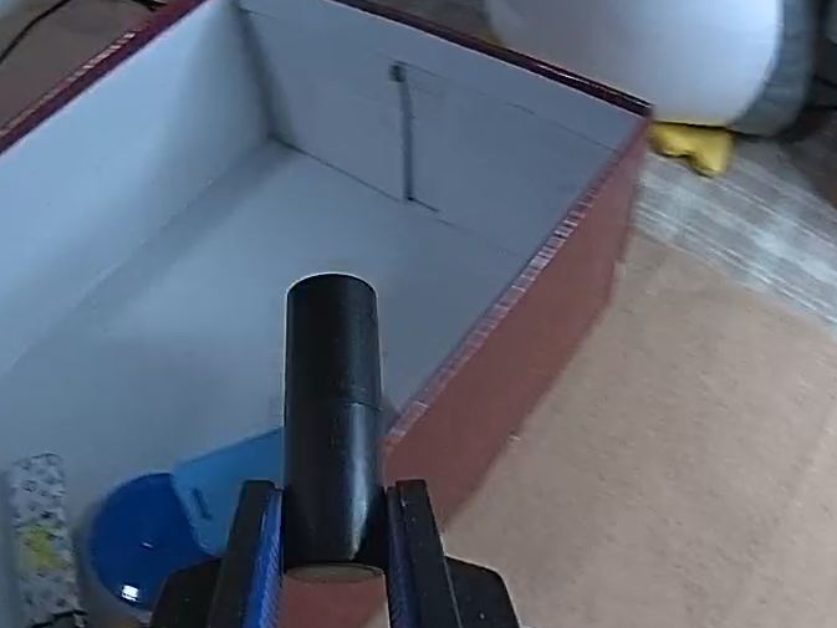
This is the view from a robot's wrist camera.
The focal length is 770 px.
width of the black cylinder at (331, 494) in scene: 0.6 inches
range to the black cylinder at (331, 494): 4.7 inches
